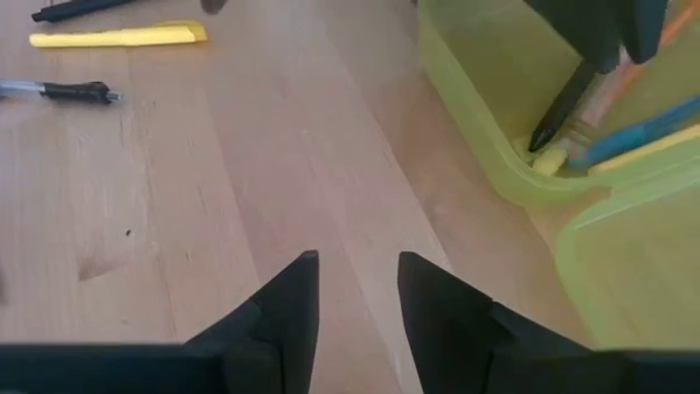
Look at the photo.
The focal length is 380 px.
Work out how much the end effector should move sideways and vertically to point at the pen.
210mm to the left, then 43mm up
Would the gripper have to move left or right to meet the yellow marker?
Left
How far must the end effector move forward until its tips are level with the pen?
Approx. 172mm
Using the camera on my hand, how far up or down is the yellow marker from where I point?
77mm up
